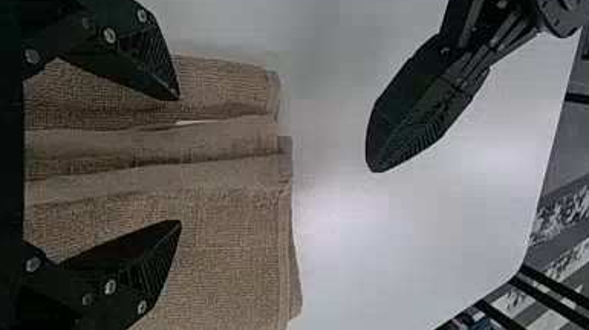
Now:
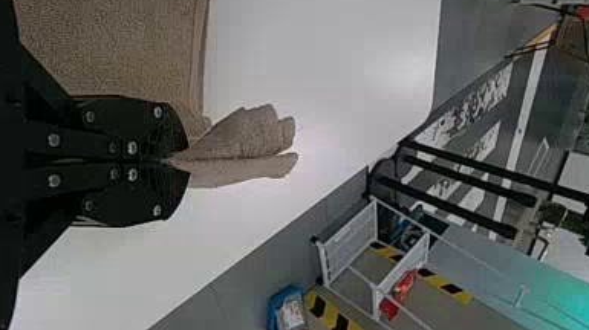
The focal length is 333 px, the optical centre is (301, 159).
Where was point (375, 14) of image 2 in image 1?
[466, 168]
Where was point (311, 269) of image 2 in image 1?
out of view
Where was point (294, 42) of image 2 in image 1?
[357, 207]
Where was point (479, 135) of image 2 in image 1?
[573, 243]
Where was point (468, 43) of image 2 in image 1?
[568, 141]
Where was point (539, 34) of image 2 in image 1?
out of view
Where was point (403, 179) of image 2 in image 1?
hidden
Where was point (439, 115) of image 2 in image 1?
hidden
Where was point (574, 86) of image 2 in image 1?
out of view
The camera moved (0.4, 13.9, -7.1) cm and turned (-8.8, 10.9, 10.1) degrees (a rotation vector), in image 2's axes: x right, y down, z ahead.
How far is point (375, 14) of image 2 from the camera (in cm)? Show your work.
In image 1: (466, 168)
Lens distortion: small
Without the rotation = (466, 168) rotated by (8.8, -10.9, -10.1) degrees = (390, 96)
Disparity in y = 96 − 14 = 82 px
Pixels from centre = 96 − 159 = -63 px
Depth = (focal length × move down − pixels from centre × move ahead) ÷ disparity = (333 × 13.9 − (-63) × (-7.1)) ÷ 82 = (4628.7 − 447.3) ÷ 82 = 4181.4 ÷ 82 = 51.0 cm
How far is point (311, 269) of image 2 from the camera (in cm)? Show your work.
In image 1: out of view, so can't triangulate
Depth by eye ≈ 214.3 cm
